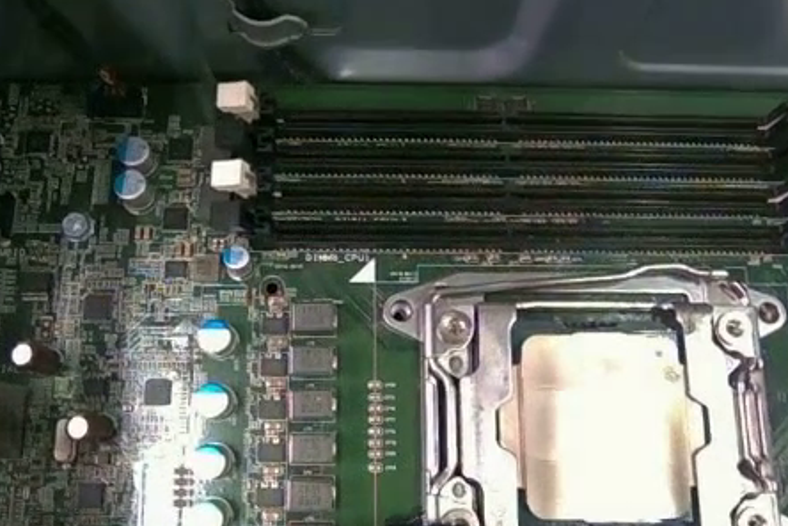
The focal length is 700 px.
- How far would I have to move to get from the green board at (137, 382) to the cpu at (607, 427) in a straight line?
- 0.114 m
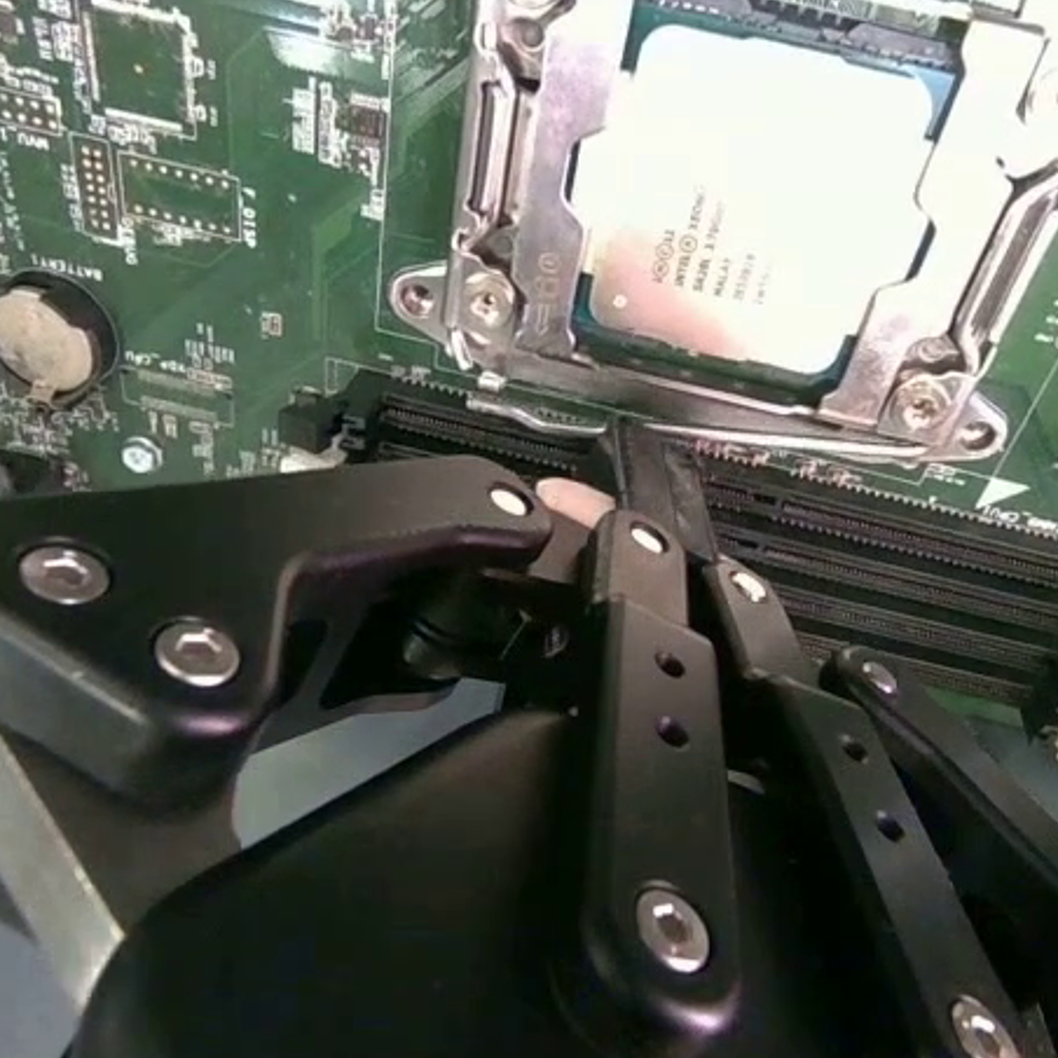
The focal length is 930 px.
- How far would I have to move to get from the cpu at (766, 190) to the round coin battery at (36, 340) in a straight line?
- 0.128 m
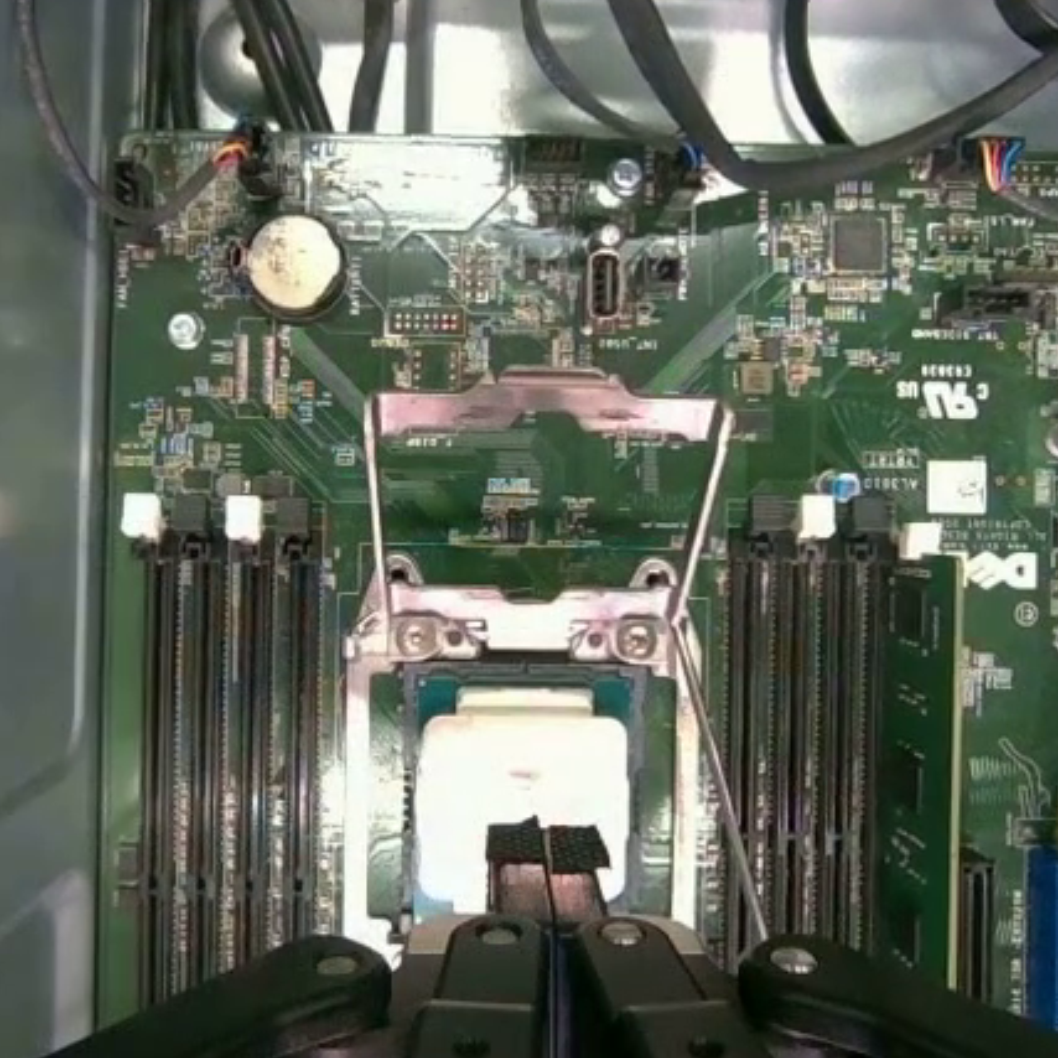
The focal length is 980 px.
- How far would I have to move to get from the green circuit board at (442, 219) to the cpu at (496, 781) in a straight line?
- 0.121 m
